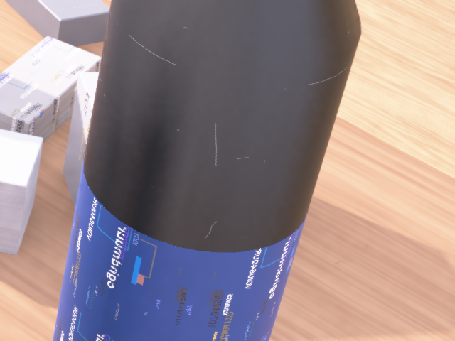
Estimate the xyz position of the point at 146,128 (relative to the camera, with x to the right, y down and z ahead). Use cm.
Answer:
(-2.8, -1.4, 43.2)

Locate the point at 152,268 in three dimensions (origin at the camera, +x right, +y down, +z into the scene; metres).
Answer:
(-0.027, 0.035, 0.459)

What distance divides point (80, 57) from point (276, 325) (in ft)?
0.75

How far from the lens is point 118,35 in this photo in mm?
431

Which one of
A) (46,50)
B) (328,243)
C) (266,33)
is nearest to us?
(266,33)

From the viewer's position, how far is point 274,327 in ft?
2.18

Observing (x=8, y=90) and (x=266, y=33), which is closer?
(x=266, y=33)

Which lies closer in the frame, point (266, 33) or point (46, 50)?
point (266, 33)

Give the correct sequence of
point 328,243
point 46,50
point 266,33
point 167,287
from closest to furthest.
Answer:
point 266,33, point 167,287, point 328,243, point 46,50

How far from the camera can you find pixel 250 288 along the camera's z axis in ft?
1.55

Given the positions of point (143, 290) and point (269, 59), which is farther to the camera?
point (143, 290)

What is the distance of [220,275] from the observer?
46.0cm

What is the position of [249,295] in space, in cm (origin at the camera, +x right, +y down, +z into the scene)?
(0.8, 4.7, 47.4)

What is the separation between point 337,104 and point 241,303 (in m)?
0.09

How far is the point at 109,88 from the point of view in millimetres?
443

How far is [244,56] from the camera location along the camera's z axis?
16.06 inches

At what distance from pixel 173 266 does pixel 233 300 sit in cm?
2.9

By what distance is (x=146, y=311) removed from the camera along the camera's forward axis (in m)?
0.47

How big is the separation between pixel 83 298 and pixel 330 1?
0.504 ft

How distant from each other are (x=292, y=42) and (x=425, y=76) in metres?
2.38

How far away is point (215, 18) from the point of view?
407 millimetres

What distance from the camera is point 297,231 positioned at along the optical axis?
1.562ft

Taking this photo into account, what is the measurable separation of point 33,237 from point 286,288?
0.14 metres
